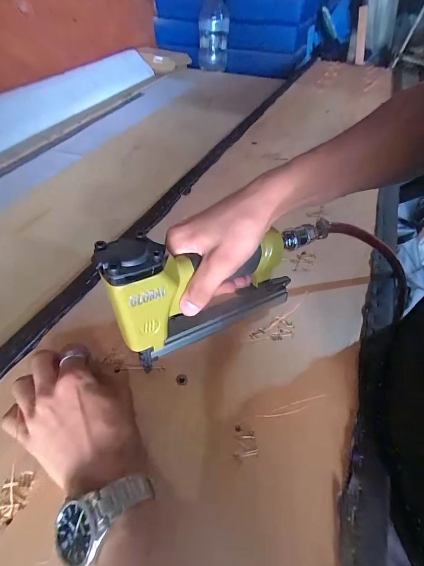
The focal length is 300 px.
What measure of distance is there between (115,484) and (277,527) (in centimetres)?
13.3

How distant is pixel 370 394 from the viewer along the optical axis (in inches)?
11.96

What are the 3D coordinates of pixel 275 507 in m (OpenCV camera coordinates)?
(0.051, 0.183, 0.242)

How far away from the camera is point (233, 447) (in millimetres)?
271

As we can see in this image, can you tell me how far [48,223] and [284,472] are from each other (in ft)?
2.09

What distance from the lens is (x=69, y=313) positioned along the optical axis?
0.36m

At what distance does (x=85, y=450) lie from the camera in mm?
217

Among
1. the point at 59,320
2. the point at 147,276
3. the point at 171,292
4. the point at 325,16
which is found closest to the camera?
the point at 147,276

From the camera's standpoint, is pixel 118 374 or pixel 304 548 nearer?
pixel 304 548

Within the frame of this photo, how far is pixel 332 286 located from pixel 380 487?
0.23m

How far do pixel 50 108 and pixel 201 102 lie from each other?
626mm

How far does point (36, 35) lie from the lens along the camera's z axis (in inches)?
41.14

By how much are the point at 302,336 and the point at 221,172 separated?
1.304 feet

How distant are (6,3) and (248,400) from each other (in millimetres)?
1329

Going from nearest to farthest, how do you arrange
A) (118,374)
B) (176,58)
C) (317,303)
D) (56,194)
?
(118,374) < (317,303) < (56,194) < (176,58)

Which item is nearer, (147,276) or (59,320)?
(147,276)

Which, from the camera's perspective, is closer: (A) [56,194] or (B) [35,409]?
(B) [35,409]

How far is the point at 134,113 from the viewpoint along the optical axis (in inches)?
48.62

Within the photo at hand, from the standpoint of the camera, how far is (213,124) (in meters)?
1.21

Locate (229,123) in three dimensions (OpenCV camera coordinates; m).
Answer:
(0.074, -0.658, 1.229)

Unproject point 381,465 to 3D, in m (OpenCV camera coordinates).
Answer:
(0.149, 0.160, 0.261)

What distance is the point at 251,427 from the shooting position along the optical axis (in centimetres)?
28.3

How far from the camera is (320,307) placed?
387 mm
